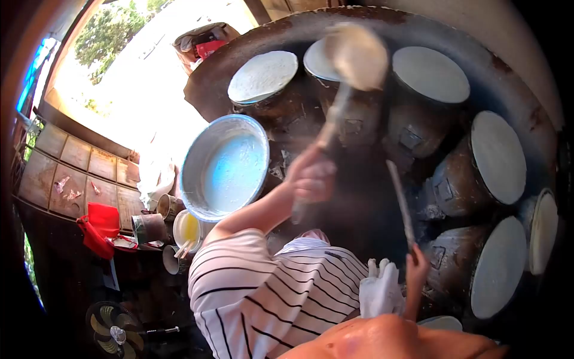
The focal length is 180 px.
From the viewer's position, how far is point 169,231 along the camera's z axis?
1527 mm

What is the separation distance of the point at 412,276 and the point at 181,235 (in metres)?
1.219

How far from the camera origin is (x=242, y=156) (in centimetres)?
95.1

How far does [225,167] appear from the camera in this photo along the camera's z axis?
0.966 metres

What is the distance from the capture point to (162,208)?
1.630 m

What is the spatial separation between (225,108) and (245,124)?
451 mm

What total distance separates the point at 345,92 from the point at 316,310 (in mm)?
289

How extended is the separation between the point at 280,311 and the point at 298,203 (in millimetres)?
199

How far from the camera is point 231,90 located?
0.826m

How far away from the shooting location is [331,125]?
0.264m

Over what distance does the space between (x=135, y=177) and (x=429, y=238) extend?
318.5cm

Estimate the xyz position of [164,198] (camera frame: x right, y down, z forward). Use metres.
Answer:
(-1.315, 0.263, 1.586)

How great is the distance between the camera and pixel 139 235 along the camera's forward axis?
46.89 inches

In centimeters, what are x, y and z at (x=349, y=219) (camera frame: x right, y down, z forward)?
(40.2, 31.2, 117.5)

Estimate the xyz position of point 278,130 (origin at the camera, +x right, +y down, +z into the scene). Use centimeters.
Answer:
(-6.5, -23.7, 97.9)

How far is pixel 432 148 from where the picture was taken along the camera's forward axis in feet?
2.517

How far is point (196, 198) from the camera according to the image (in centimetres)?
91.2
